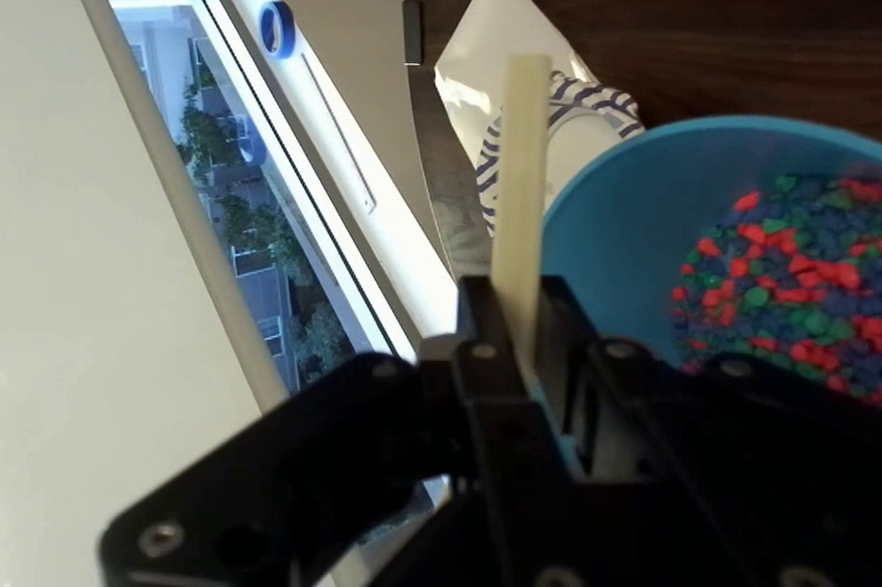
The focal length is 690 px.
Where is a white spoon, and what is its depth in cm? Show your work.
Position in the image: (524, 163)
Edges: (495, 218), (543, 221)
Size in pixels = sqrt((543 - 495)^2 + (221 - 218)^2) = 48 px
True size: about 1.1 cm
Distance = focal length * true size / size in pixels = 690 * 1.1 / 48 = 15.8 cm
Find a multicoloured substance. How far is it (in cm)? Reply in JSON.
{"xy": [823, 286], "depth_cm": 22.3}
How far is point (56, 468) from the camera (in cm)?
75.0
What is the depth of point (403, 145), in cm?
104.7
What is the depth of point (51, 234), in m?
0.868
